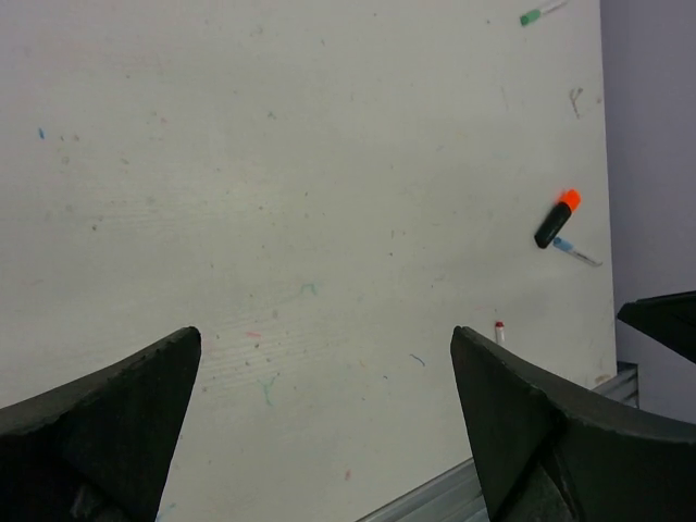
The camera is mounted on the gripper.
depth at the tilted black marker at (554,226) ... 57 centimetres
depth at the orange cap at (569,200) ... 59 centimetres
depth at pixel (306,202) ... 37 centimetres
depth at pixel (449,423) ... 47 centimetres
depth at pixel (212,145) ... 32 centimetres
depth at pixel (445,425) ... 47 centimetres
camera depth of pixel (521,78) ... 54 centimetres
d(pixel (521,78), the orange cap at (569,200)) ... 18 centimetres
